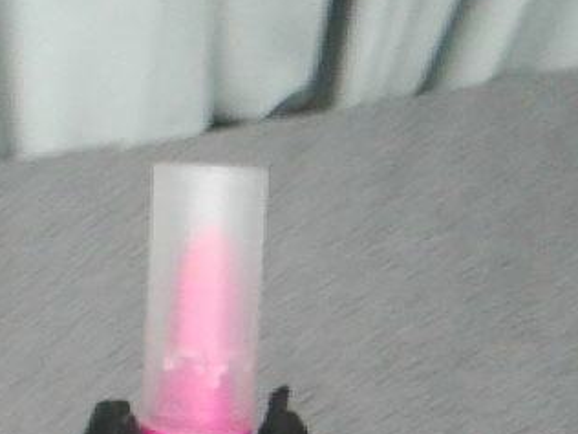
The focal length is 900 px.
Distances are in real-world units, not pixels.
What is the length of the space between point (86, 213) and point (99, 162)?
4.7 centimetres

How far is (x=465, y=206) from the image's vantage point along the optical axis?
0.59 meters

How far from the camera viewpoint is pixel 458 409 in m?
0.46

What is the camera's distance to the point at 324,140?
60.4cm

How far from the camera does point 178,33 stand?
0.52 m

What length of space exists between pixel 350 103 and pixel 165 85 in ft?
0.57

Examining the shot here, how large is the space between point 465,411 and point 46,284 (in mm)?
220

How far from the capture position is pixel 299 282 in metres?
0.50

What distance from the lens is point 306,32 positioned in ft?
2.05

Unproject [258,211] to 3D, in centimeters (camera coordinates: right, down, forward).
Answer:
(-0.4, -0.1, 11.7)

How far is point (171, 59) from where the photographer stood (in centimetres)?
52.7

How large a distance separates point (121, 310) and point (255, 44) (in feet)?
0.77

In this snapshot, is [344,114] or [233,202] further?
[344,114]

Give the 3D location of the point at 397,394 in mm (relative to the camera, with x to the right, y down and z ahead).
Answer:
(53, 88, 456)

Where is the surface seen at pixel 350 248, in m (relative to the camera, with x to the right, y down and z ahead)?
(0.035, 0.018, 0.531)

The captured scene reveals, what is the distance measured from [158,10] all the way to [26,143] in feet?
0.37

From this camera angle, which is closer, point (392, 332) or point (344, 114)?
point (392, 332)

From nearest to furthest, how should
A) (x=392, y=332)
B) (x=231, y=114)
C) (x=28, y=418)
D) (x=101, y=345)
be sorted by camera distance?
(x=28, y=418), (x=101, y=345), (x=392, y=332), (x=231, y=114)

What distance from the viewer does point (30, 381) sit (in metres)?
0.41

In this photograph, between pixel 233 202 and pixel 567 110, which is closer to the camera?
pixel 233 202

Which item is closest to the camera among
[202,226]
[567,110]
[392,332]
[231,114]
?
[202,226]

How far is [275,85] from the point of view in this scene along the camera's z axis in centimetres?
64.4

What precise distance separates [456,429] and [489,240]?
0.496ft
